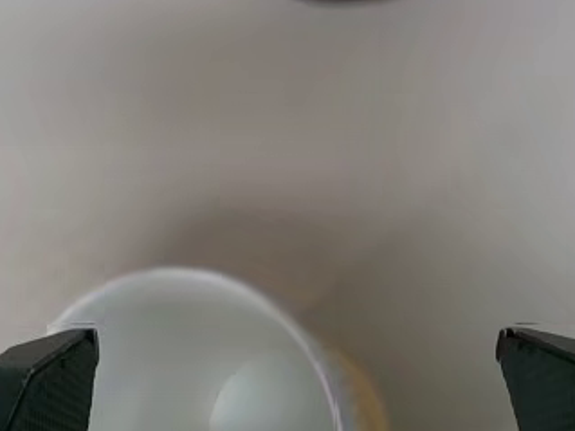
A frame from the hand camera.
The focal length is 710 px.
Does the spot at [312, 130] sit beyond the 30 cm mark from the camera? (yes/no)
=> No.
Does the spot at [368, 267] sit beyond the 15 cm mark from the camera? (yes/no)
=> Yes.
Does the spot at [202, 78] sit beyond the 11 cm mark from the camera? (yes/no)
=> Yes.
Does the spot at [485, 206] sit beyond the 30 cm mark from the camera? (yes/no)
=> No.
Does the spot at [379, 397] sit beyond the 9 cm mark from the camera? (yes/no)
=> Yes.
